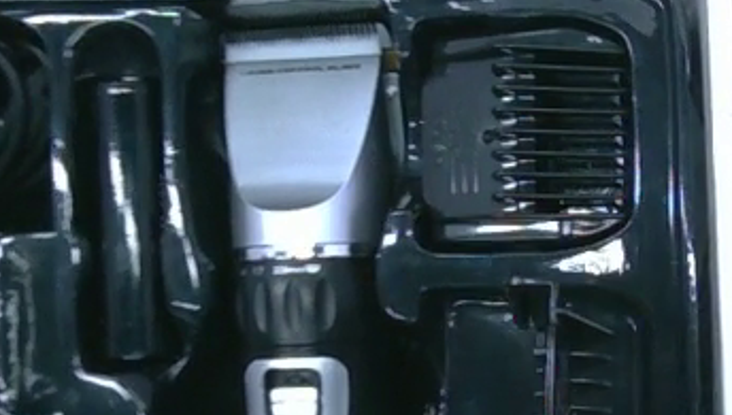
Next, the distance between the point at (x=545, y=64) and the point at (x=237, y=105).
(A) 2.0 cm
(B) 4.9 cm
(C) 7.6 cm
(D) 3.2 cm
C
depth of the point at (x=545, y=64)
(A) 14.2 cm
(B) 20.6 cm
B
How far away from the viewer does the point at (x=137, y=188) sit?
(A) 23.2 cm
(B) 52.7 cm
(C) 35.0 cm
A
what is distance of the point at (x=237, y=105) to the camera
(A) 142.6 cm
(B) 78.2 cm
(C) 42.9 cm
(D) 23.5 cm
D
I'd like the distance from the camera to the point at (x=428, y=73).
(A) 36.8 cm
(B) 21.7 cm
B
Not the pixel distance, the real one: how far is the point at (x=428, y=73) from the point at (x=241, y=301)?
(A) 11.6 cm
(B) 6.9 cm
B
